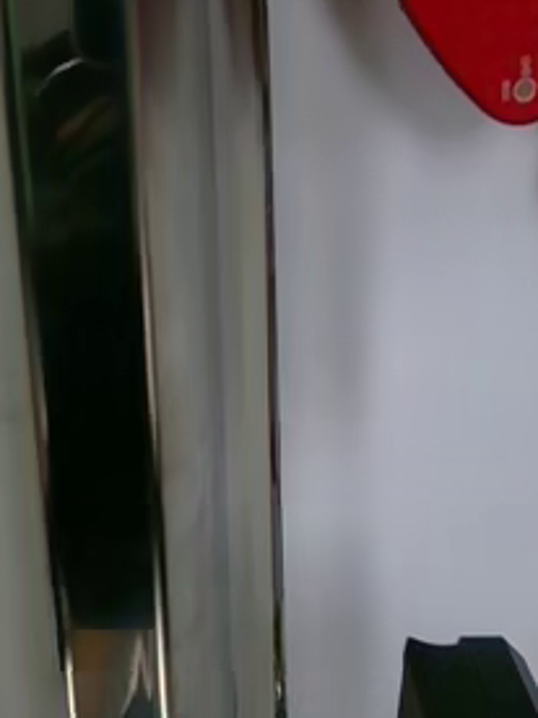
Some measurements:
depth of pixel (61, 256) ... 0.087 m
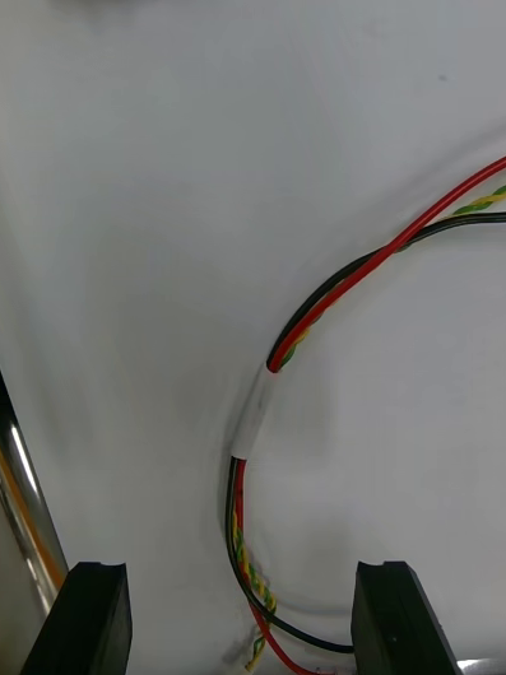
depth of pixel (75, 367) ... 0.112 m
